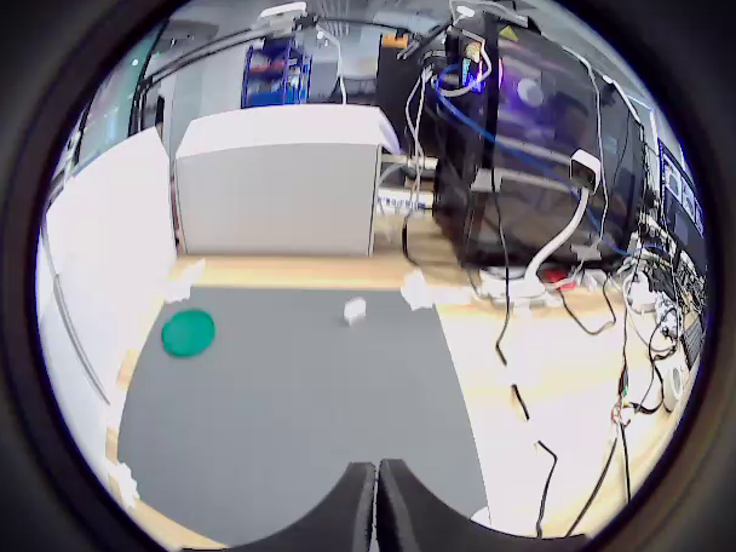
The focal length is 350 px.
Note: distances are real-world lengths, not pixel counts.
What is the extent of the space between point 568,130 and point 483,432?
0.47 m

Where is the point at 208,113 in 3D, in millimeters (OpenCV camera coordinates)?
(-2573, -2643, 4156)

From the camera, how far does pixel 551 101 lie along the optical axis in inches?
14.74

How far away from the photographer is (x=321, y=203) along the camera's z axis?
50.6cm

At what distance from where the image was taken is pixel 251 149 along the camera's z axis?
1.457 ft

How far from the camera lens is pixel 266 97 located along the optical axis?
4.15 metres

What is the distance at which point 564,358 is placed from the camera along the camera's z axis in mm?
371

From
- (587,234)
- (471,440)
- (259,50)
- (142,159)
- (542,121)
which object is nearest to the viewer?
(471,440)

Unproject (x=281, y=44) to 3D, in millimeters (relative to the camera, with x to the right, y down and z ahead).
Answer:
(-1344, -3575, 3637)

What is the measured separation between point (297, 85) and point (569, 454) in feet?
17.46

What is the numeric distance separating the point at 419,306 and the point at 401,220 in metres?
0.27

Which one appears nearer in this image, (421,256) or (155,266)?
(155,266)

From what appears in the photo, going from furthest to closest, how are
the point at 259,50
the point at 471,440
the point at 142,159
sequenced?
the point at 259,50
the point at 142,159
the point at 471,440

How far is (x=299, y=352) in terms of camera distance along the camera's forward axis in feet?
1.21

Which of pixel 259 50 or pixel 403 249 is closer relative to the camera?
pixel 403 249

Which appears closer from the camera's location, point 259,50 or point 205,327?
point 205,327

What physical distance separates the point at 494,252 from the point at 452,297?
124 mm

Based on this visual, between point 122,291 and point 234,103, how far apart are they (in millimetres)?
5044

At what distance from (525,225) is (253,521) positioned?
22.14 inches

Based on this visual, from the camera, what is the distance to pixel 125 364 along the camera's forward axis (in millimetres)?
299

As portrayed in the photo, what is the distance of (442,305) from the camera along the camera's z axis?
0.46 metres

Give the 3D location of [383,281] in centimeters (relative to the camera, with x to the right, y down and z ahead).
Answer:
(2.2, 0.8, 50.1)

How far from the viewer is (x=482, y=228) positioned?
506mm
